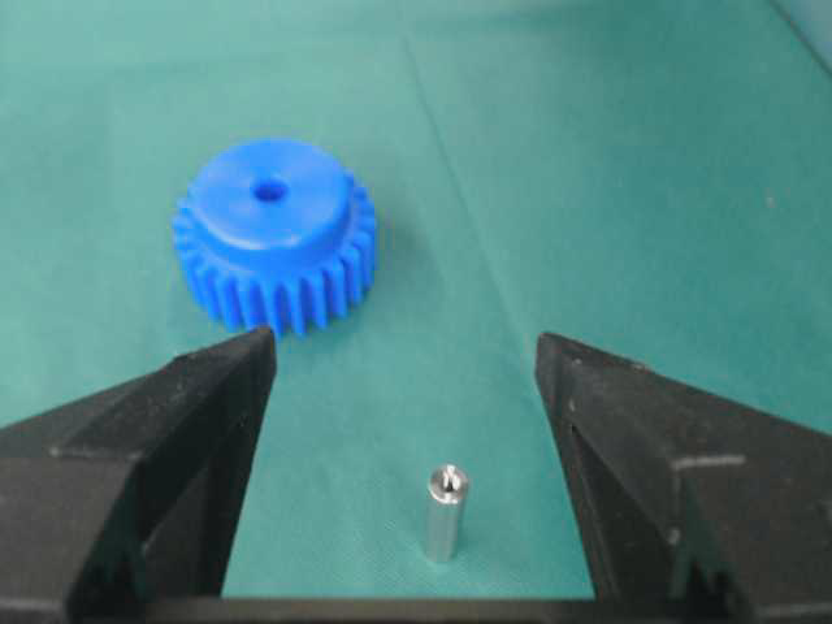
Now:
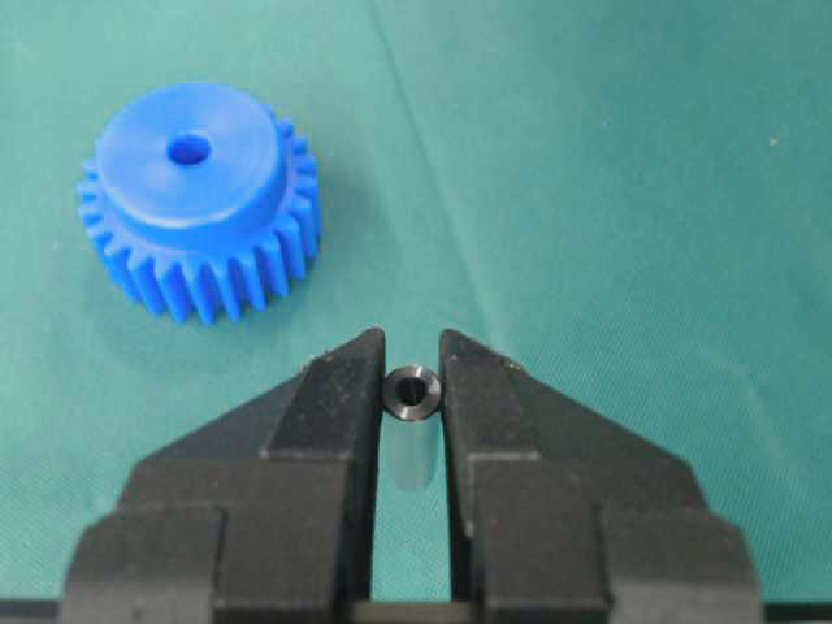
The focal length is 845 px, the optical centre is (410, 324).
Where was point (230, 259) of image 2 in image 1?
[301, 279]
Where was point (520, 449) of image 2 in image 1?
on the gripper
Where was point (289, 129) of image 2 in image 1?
[352, 178]
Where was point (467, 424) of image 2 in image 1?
on the gripper
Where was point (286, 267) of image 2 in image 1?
[346, 292]
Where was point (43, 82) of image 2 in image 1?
[140, 146]
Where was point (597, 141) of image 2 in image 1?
[615, 197]
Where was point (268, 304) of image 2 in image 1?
[329, 324]
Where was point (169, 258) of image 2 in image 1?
[249, 277]
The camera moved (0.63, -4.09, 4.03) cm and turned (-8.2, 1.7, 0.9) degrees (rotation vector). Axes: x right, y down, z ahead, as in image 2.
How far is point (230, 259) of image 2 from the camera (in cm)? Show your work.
Same point in image 1: (301, 279)
Lens distortion: small
With the camera's turn undone = (301, 279) rotated by (8.2, -1.7, -0.9) degrees = (271, 157)
Parallax in y = 157 - 259 = -102 px
Pixels from centre = 157 - 324 = -167 px
Depth = (focal length * move down - pixels from centre * move ahead) / parallax = (845 * (-4.09) - (-167) * 4.03) / (-102) = (-3456.05 - (-673.01)) / (-102) = -2783.04 / (-102) = 27.3 cm
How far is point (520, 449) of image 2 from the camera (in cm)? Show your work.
Same point in image 1: it moves with the camera, so can't triangulate
Depth ≈ 10.0 cm
